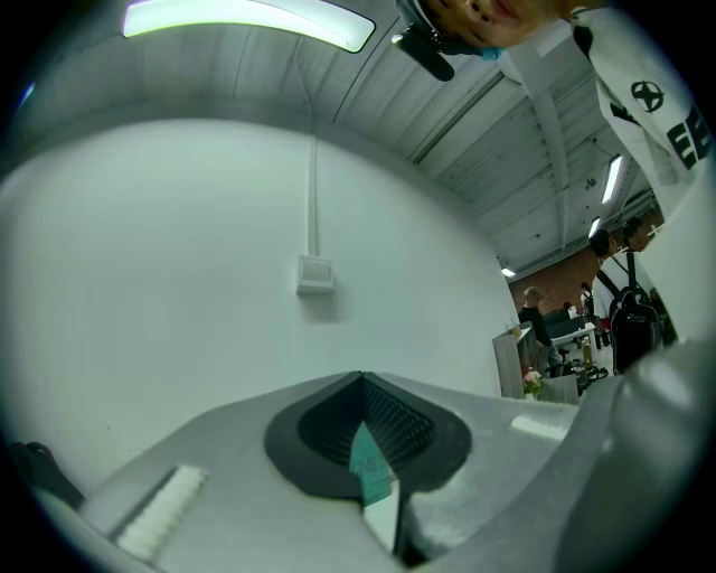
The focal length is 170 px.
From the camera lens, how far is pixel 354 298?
0.469 metres

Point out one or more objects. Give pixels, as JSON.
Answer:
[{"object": "teal book", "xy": [368, 459]}]

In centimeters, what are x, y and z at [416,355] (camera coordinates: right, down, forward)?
(18.1, 22.1, 50.7)

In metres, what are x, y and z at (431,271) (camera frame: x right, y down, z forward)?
(0.319, -0.070, 0.728)

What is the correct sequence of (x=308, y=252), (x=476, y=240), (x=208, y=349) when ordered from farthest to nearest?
(x=476, y=240) → (x=308, y=252) → (x=208, y=349)

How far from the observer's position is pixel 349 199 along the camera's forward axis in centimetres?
62.7

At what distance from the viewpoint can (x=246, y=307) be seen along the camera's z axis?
1.063 feet

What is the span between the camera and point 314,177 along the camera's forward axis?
22.73 inches

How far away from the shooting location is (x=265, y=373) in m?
0.296

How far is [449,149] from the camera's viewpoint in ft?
3.413

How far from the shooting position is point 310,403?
66mm

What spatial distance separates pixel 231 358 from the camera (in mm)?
272

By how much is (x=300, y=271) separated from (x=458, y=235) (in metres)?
1.201

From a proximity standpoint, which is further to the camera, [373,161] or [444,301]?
[373,161]

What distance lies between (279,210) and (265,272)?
20.9cm

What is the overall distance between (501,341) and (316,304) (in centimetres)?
105.9

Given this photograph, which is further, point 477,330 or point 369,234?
point 477,330

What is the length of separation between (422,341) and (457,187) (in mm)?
1930
